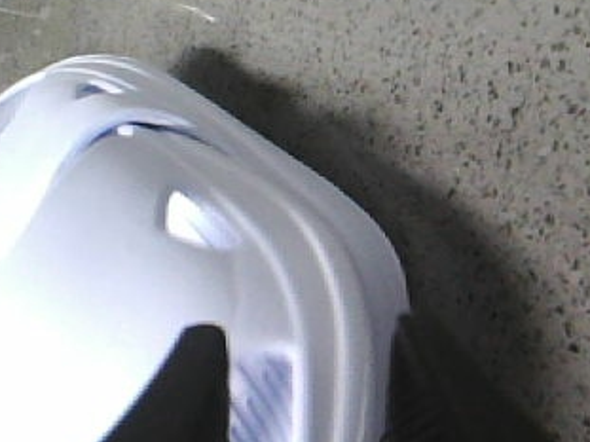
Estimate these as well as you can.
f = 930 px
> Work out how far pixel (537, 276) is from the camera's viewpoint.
I'd estimate 214 mm.
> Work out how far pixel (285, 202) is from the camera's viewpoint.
I'd estimate 224 mm.
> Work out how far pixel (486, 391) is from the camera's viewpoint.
I'd estimate 94 mm.
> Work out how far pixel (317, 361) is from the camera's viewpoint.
I'd estimate 191 mm.
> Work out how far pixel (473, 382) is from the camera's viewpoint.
I'd estimate 96 mm.
